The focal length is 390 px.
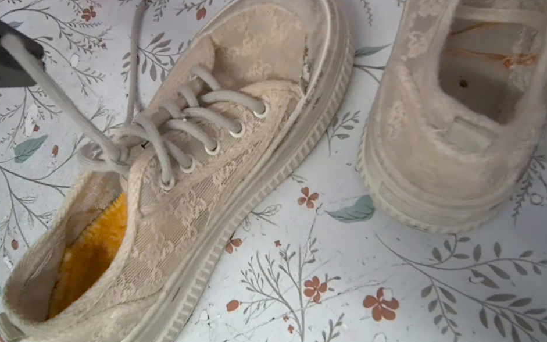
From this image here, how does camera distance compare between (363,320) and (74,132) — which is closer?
(363,320)

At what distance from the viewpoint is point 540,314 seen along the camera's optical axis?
0.21 meters

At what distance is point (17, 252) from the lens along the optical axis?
0.903 ft

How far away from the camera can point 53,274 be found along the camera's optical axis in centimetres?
19.5

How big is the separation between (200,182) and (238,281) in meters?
0.07

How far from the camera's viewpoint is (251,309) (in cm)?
23.3

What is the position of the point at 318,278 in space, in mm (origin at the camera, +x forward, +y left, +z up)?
(230, -25, -58)

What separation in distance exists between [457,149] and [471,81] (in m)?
0.08

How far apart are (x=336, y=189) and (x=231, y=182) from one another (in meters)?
0.07

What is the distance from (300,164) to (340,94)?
47 millimetres

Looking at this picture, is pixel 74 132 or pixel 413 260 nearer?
pixel 413 260

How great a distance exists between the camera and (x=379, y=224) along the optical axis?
232 millimetres

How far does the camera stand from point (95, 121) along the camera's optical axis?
0.29 metres

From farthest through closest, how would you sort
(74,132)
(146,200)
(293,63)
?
(74,132) > (293,63) > (146,200)

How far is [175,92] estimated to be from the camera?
215 mm

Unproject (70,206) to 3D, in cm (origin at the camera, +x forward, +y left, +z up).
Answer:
(19.3, 10.6, -1.7)

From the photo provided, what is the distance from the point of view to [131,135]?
0.595ft

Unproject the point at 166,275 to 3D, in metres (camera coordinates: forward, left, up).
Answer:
(0.194, 0.055, -0.049)

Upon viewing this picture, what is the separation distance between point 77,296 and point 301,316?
12.6cm

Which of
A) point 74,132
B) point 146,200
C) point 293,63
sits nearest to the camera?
point 146,200

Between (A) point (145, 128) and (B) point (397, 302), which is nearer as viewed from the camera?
(A) point (145, 128)

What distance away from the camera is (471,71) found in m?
0.22
